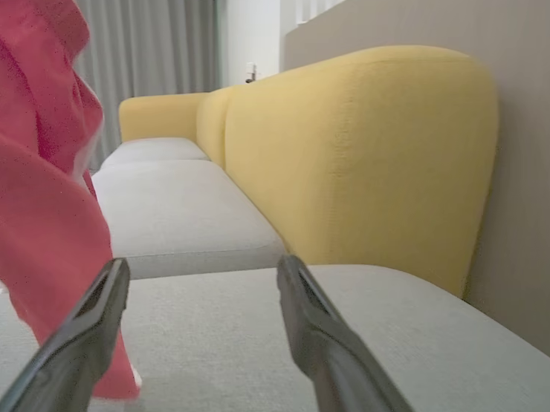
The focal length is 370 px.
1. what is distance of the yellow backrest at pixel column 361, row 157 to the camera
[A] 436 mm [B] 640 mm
B
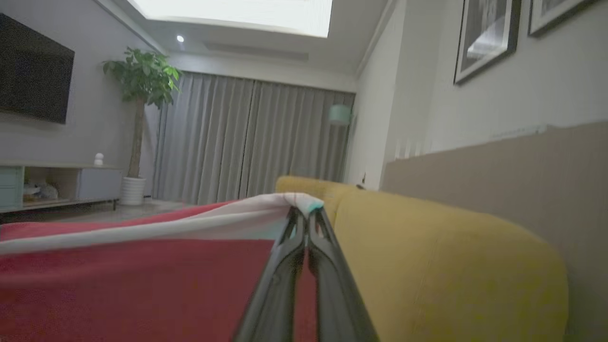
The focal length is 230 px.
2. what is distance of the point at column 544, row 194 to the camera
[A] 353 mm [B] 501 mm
B
